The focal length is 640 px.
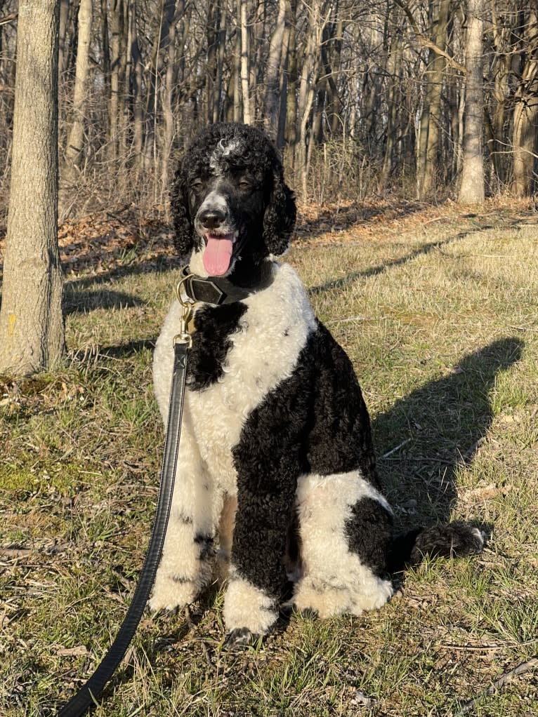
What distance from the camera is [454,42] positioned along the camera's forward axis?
25.9m

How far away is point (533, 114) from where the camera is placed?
65.5ft

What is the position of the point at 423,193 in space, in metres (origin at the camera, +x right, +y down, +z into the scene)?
(4.70, -5.02, 19.39)

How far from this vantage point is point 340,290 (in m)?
7.83

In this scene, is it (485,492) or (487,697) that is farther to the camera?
(485,492)

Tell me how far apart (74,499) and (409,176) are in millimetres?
21330

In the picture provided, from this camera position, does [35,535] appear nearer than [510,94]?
Yes

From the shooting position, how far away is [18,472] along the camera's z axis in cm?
374

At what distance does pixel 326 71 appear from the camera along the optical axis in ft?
88.5

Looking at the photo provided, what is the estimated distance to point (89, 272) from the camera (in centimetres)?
945

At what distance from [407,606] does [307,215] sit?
42.4 ft

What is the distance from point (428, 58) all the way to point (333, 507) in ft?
82.3

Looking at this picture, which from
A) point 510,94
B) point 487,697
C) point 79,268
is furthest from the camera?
point 510,94

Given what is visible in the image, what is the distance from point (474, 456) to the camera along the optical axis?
4207mm

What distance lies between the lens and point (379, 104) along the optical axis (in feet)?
102

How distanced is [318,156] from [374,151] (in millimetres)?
11794

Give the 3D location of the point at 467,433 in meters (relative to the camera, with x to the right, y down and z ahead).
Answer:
(1.41, 0.53, 4.55)

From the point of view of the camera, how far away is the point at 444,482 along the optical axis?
4008 mm

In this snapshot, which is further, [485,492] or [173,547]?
[485,492]

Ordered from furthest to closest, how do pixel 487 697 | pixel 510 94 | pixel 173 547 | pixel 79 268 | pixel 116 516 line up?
pixel 510 94, pixel 79 268, pixel 116 516, pixel 173 547, pixel 487 697

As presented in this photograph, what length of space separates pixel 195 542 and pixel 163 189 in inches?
426

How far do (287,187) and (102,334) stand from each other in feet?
11.3

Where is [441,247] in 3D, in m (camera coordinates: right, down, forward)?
(2.87, -1.85, 10.62)
